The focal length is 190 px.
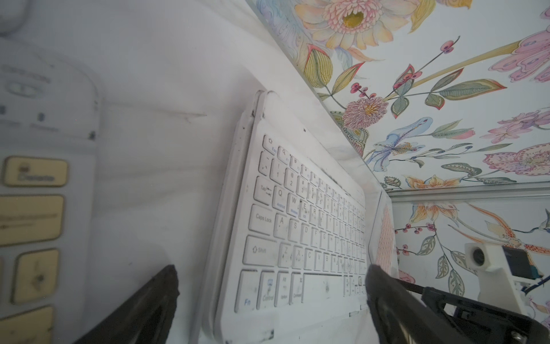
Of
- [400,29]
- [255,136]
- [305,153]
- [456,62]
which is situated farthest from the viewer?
[456,62]

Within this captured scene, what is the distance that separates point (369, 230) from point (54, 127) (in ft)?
1.45

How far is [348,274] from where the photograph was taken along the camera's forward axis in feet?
0.70

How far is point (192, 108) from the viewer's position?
11.9 cm

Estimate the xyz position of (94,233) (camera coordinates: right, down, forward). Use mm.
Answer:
(-71, 24, 77)

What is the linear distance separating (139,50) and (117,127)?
0.04 metres

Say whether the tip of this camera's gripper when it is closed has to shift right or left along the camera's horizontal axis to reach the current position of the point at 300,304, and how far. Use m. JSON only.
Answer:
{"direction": "right", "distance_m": 0.021}

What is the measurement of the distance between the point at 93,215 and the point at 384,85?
1.238 ft

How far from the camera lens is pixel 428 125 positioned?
1.295 ft

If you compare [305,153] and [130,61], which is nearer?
[130,61]

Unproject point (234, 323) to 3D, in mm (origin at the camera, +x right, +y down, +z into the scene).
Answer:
(-20, 75, 99)

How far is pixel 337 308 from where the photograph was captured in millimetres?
185

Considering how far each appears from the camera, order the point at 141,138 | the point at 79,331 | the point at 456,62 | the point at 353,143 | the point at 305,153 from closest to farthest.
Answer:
the point at 79,331 → the point at 141,138 → the point at 305,153 → the point at 456,62 → the point at 353,143

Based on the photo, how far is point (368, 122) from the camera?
396mm

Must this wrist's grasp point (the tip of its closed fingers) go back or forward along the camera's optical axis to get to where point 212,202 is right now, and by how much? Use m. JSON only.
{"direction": "forward", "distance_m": 0.027}

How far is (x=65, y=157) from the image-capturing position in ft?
0.24

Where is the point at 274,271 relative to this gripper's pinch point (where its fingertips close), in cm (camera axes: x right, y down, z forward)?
(0.1, 1.3, 3.2)

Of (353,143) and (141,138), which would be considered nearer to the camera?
(141,138)

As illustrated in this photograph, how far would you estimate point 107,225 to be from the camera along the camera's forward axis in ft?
0.26

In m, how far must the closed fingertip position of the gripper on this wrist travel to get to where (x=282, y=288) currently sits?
0.04

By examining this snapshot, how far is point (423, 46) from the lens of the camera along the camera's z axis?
0.26 meters

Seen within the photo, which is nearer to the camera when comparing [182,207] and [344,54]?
[182,207]

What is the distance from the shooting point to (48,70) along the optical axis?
0.237ft

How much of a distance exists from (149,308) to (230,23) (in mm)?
180

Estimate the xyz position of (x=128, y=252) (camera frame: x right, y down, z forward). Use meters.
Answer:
(-0.063, 0.035, 0.084)

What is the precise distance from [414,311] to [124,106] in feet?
0.46
